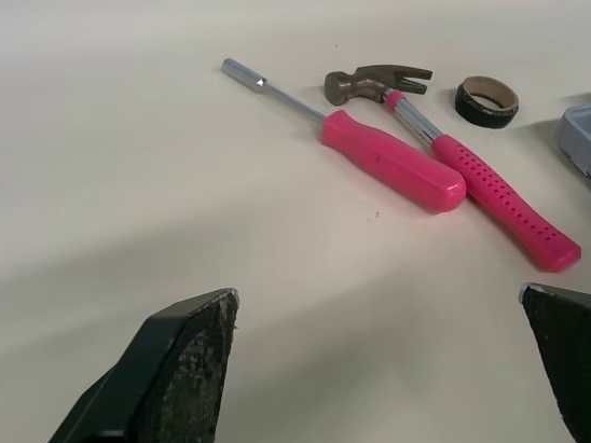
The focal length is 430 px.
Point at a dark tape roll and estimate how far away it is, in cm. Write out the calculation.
Pixel: (476, 86)
Opposite edges: (458, 91), (515, 113)
Apparent size = √((515 − 458)² + (113 − 91)²) = 61 px
Actual size ≈ 3.8 cm
Depth = focal length × actual size ÷ apparent size = 430 × 3.8 ÷ 61 = 26.8 cm
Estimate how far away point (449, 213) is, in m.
0.215
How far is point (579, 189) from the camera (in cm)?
24.6
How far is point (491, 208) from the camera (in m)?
0.217
